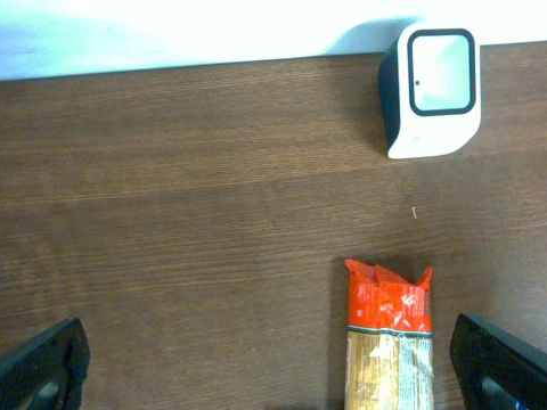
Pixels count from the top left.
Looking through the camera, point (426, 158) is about 0.440 m away.
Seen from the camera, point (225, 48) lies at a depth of 0.425 m.
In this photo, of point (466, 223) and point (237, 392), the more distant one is point (466, 223).
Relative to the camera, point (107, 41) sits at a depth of 0.388 m.
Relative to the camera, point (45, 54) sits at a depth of 0.391 m.
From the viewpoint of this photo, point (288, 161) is 0.423 m away.
